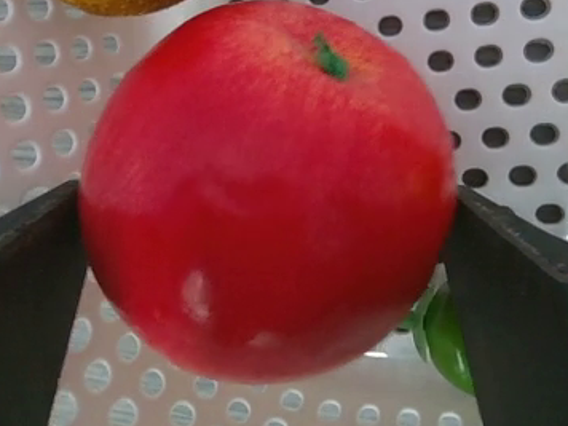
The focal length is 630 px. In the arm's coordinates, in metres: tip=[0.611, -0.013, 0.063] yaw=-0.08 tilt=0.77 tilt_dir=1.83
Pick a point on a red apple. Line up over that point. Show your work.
Red apple: pixel (270, 187)
Spot straight below the gripper: (263, 197)
Error right in the image ≈ 0.015 m
Error up in the image ≈ 0.013 m
Image right, in the arm's axes = (cos(yaw), sin(yaw)) = (cos(-0.08), sin(-0.08)) = (0.997, -0.080)
Image up, in the arm's axes = (-sin(yaw), cos(yaw)) = (0.080, 0.997)
Move = error right × image right + error up × image up = 0.015 × (0.997, -0.080) + 0.013 × (0.080, 0.997) = (0.016, 0.012) m
Target = tip + move = (0.611, -0.013) + (0.016, 0.012) = (0.627, -0.001) m
Distance to move = √(0.016² + 0.012²) = 0.02000 m
Lined up before the move (within 0.02 m)? 0.02000 ≥ 0.02, so no
